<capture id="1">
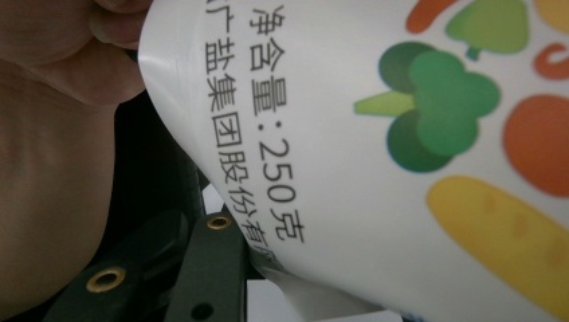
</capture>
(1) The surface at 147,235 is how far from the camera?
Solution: approximately 32.5 centimetres
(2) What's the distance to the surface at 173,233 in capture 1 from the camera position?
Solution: approximately 30.3 centimetres
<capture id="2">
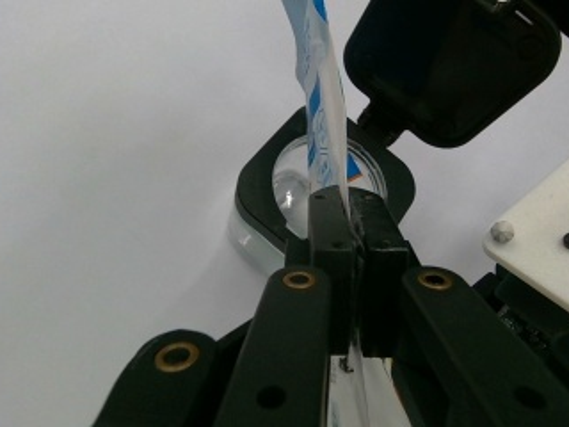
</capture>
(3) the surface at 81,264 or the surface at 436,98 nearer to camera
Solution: the surface at 436,98
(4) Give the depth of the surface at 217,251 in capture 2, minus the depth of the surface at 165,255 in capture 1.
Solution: -4.8 centimetres
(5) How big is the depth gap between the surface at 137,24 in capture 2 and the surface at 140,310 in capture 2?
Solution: approximately 5.7 centimetres
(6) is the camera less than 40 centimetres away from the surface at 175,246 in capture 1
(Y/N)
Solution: Y
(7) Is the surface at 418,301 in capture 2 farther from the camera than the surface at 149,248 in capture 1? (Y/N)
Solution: N
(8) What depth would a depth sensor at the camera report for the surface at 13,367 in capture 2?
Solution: approximately 20.5 centimetres
